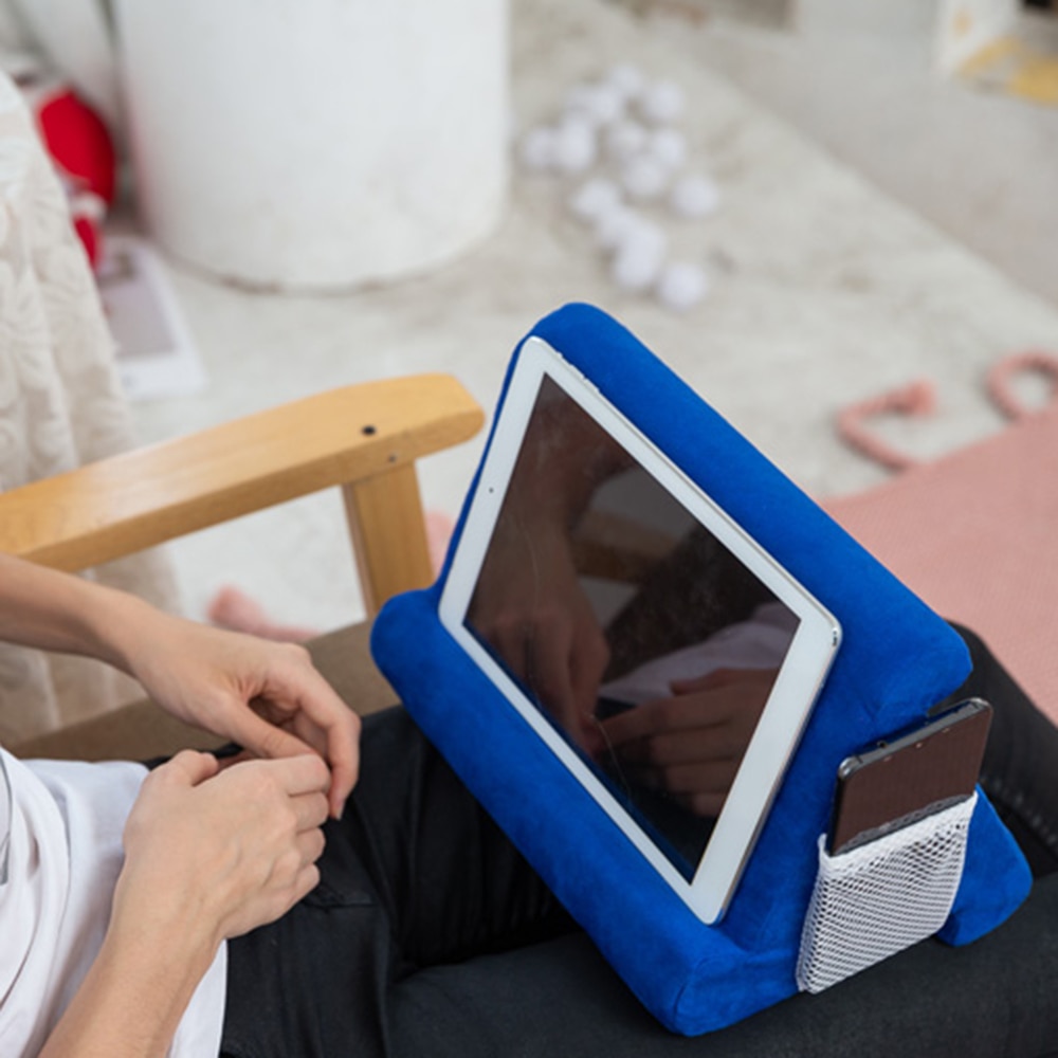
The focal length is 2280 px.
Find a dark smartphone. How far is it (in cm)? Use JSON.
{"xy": [909, 777], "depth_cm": 89.0}
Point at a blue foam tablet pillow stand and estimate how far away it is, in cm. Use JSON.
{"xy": [838, 723], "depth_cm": 88.6}
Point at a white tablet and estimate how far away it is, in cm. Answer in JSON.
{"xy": [635, 630], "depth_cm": 97.7}
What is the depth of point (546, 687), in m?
1.033
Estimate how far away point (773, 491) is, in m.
0.916
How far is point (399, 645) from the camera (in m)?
1.106
